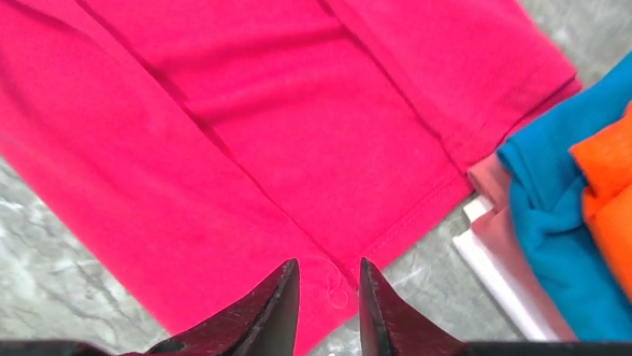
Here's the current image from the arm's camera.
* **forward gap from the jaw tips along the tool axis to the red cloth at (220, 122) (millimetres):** 97
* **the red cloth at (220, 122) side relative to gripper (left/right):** left
